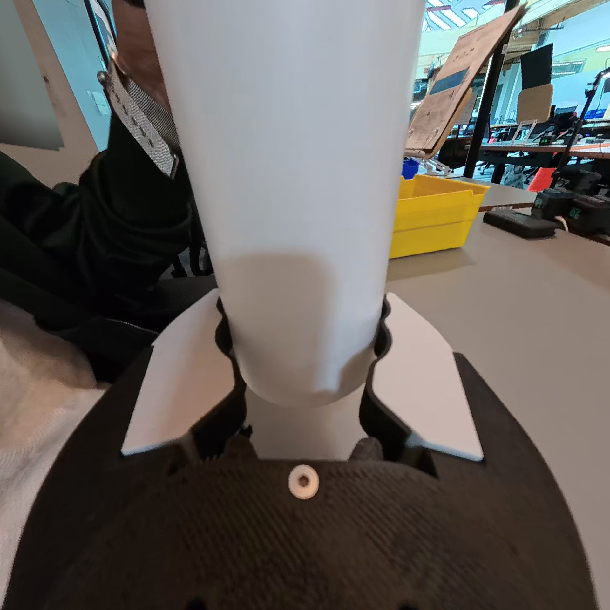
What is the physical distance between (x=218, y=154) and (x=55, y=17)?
4.749m

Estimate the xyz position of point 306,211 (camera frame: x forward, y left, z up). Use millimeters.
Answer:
(69, 0, 25)

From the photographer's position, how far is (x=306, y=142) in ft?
0.198

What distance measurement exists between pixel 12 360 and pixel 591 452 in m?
0.419

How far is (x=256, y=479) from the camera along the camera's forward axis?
0.051m

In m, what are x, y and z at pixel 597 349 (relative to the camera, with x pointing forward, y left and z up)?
(0.247, -0.282, -0.043)

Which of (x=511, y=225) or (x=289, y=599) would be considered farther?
(x=511, y=225)

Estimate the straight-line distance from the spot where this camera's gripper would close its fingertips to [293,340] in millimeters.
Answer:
56

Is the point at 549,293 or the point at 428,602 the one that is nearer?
the point at 428,602

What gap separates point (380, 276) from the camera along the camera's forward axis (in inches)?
3.63

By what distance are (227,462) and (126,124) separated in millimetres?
240

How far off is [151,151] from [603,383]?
1.323 feet

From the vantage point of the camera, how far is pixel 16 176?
235mm

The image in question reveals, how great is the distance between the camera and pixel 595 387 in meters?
0.214

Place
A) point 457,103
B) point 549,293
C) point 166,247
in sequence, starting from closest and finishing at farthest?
point 166,247, point 549,293, point 457,103

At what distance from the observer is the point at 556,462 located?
0.170 metres

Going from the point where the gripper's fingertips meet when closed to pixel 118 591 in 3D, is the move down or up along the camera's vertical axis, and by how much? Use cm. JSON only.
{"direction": "down", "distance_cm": 4.9}

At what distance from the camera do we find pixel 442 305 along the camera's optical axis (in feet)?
1.074

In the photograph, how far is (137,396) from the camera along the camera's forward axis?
2.78 inches

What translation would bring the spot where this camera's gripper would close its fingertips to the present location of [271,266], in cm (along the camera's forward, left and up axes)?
(-6.8, 1.0, 0.5)

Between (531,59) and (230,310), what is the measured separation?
3.031 metres

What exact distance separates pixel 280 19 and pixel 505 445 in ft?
0.341

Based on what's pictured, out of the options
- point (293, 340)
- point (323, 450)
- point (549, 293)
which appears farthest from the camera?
point (549, 293)

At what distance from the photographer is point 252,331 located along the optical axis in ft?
0.313

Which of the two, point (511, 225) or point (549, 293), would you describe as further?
point (511, 225)

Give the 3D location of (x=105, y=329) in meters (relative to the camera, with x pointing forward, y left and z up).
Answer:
(0.256, 0.199, -0.025)

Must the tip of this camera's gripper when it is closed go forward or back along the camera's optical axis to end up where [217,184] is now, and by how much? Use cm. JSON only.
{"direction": "back", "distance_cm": 7.6}
